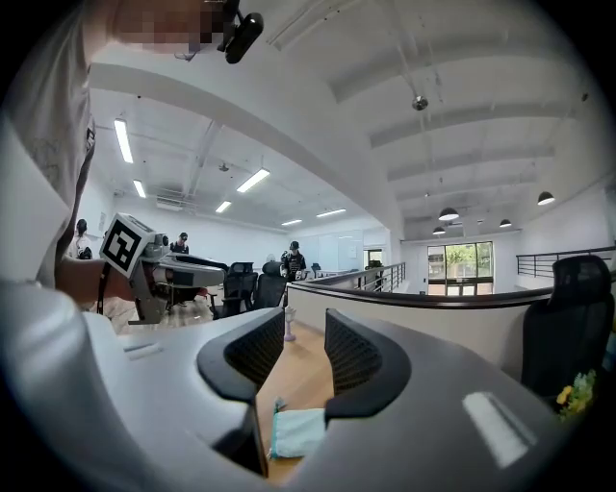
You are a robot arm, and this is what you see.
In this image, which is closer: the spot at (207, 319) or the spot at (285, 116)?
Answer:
spot at (285, 116)
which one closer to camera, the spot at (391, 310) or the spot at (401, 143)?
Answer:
spot at (391, 310)
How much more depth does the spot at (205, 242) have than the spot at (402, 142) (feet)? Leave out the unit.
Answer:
7.6
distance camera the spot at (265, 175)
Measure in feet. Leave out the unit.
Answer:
8.8
